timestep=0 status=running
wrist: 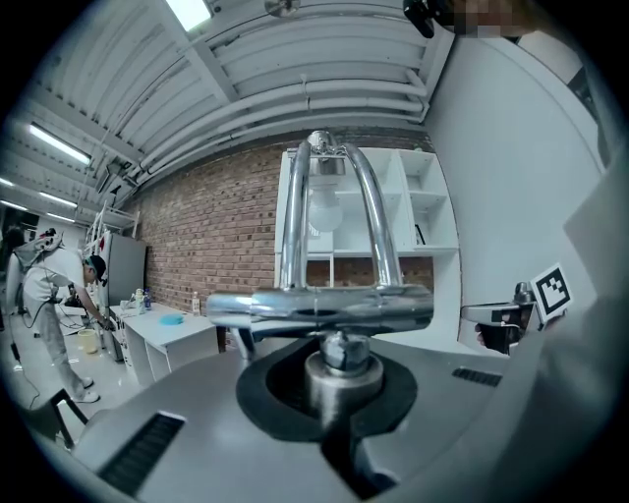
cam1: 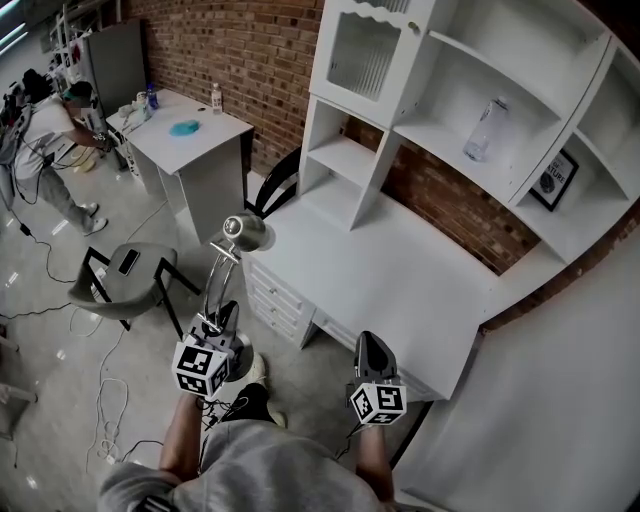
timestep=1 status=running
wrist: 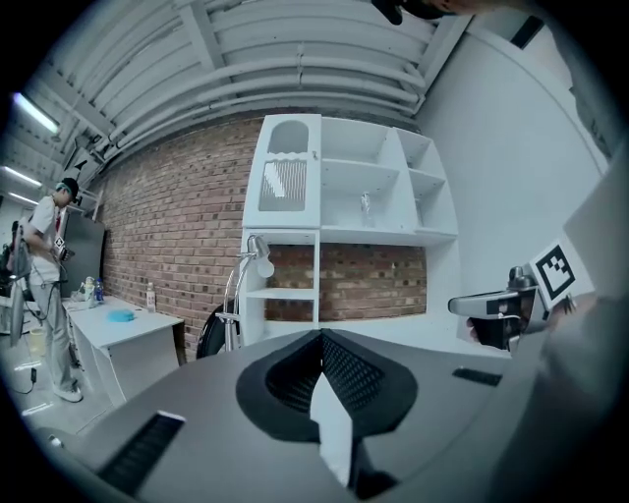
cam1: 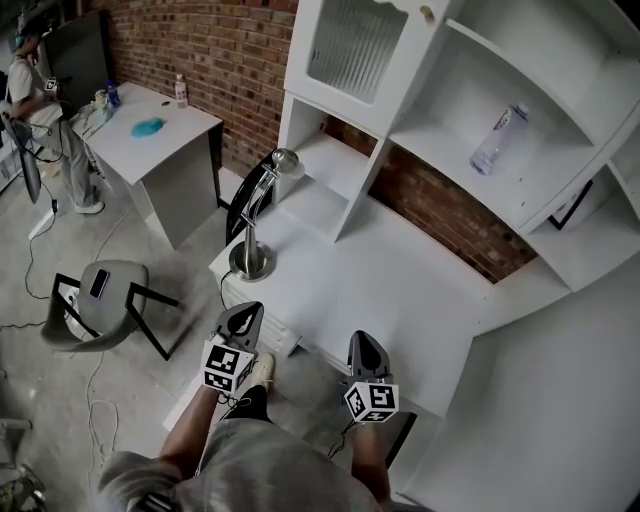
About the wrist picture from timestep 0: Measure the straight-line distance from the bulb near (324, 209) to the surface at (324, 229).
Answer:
1.0in.
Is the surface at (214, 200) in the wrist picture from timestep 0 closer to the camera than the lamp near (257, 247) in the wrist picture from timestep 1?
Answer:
No.
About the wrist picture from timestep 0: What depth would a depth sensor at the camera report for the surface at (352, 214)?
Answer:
37.7in.
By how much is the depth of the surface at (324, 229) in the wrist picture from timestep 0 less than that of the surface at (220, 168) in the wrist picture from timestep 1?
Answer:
27.8in.
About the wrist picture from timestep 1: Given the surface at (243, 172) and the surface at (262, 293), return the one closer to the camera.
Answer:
The surface at (262, 293).
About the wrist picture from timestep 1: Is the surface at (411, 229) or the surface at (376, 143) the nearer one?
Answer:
The surface at (411, 229).
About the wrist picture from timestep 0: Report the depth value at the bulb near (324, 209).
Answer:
6.3in.
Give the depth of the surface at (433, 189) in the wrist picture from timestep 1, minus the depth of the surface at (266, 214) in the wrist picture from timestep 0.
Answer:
-17.1in.
